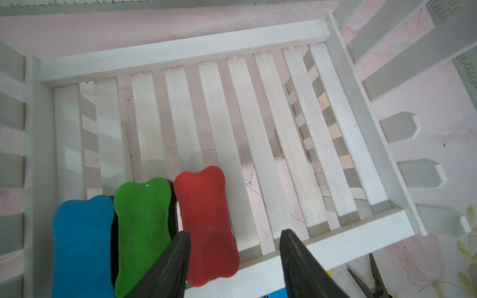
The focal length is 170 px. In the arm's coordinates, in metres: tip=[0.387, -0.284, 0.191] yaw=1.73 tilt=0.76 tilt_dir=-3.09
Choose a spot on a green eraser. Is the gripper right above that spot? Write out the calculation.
Green eraser: pixel (141, 232)
Going straight down, the gripper lands at: (232, 232)
Gap right in the picture ≈ -0.061 m
Gap up in the picture ≈ 0.002 m
Picture right, in the arm's axes = (cos(yaw), sin(yaw)) = (cos(1.73), sin(1.73)) = (-0.159, 0.987)
Picture up, in the arm's axes = (-sin(yaw), cos(yaw)) = (-0.987, -0.159)
Move = gap right * picture right + gap up * picture up = -0.061 * (-0.159, 0.987) + 0.002 * (-0.987, -0.159) = (0.008, -0.061) m
Goal = tip + move = (0.387, -0.284) + (0.008, -0.061) = (0.395, -0.345) m
Length of the move = sqrt(0.008^2 + (-0.061)^2) = 0.062 m
Lined up (within 0.02 m)? 0.062 >= 0.02, so no
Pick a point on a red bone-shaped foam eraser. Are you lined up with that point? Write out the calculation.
Red bone-shaped foam eraser: pixel (206, 224)
Going straight down, the gripper lands at: (232, 232)
Gap right in the picture ≈ -0.018 m
Gap up in the picture ≈ 0.005 m
Picture right, in the arm's axes = (cos(yaw), sin(yaw)) = (cos(1.73), sin(1.73)) = (-0.159, 0.987)
Picture up, in the arm's axes = (-sin(yaw), cos(yaw)) = (-0.987, -0.159)
Move = gap right * picture right + gap up * picture up = -0.018 * (-0.159, 0.987) + 0.005 * (-0.987, -0.159) = (-0.002, -0.019) m
Goal = tip + move = (0.387, -0.284) + (-0.002, -0.019) = (0.385, -0.303) m
Length of the move = sqrt((-0.002)^2 + (-0.019)^2) = 0.019 m
Lined up (within 0.02 m)? 0.019 < 0.02, so yes
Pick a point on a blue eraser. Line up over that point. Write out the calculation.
Blue eraser: pixel (83, 244)
Going straight down, the gripper lands at: (232, 232)
Gap right in the picture ≈ -0.096 m
Gap up in the picture ≈ -0.006 m
Picture right, in the arm's axes = (cos(yaw), sin(yaw)) = (cos(1.73), sin(1.73)) = (-0.159, 0.987)
Picture up, in the arm's axes = (-sin(yaw), cos(yaw)) = (-0.987, -0.159)
Move = gap right * picture right + gap up * picture up = -0.096 * (-0.159, 0.987) + (-0.006) * (-0.987, -0.159) = (0.021, -0.094) m
Goal = tip + move = (0.387, -0.284) + (0.021, -0.094) = (0.408, -0.378) m
Length of the move = sqrt(0.021^2 + (-0.094)^2) = 0.096 m
Lined up already (within 0.02 m)? 0.096 >= 0.02, so no
